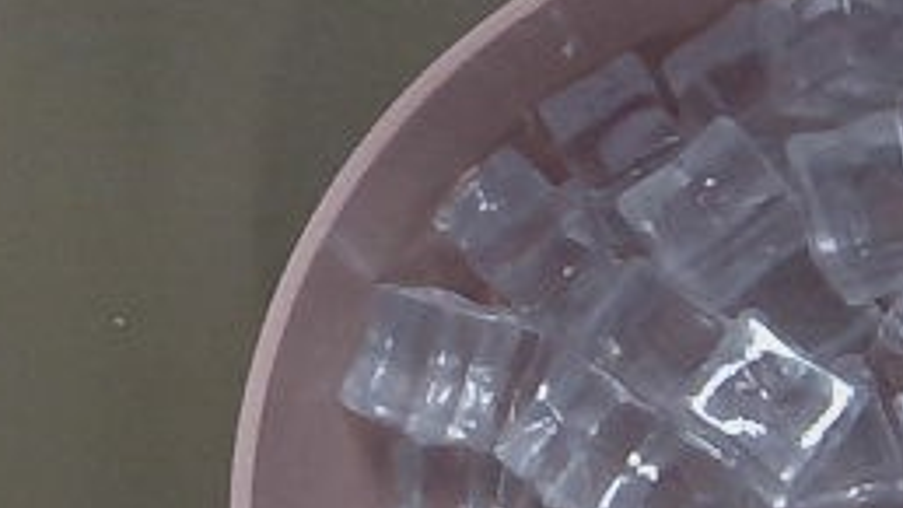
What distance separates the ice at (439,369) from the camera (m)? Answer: Approximately 0.284 metres.
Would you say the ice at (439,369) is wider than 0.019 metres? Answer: Yes.
